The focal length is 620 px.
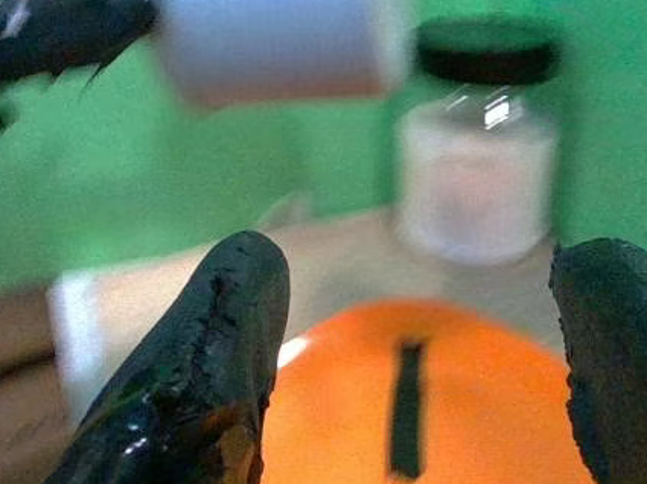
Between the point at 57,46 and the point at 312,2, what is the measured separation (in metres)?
0.086

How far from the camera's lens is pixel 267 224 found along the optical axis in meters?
0.492

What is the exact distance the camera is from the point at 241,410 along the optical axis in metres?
0.073

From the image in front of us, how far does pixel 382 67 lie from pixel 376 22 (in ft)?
0.064

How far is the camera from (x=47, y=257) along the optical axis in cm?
46.5

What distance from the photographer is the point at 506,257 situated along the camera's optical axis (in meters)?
0.431

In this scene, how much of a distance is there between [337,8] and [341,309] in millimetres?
234

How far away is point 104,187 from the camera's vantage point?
0.450 metres

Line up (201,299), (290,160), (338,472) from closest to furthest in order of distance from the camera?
(201,299), (338,472), (290,160)

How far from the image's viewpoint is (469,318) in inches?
14.49

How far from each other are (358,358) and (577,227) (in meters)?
0.198

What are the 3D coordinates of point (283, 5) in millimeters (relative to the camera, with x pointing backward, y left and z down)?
(-216, 14, -83)

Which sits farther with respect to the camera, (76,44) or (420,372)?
(420,372)

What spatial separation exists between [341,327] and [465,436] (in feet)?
0.320

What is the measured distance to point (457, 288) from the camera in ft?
1.379

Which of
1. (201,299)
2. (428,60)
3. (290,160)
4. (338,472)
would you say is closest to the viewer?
(201,299)

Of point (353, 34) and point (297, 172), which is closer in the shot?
point (353, 34)

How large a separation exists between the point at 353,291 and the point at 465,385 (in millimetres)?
116

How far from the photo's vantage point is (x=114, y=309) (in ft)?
1.413

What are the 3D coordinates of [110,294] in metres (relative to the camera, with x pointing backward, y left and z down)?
(-0.446, 0.147, 0.036)

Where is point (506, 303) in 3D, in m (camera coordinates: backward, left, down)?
(-0.403, -0.121, 0.041)

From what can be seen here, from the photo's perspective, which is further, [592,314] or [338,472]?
[338,472]

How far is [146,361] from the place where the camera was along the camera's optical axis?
69 millimetres
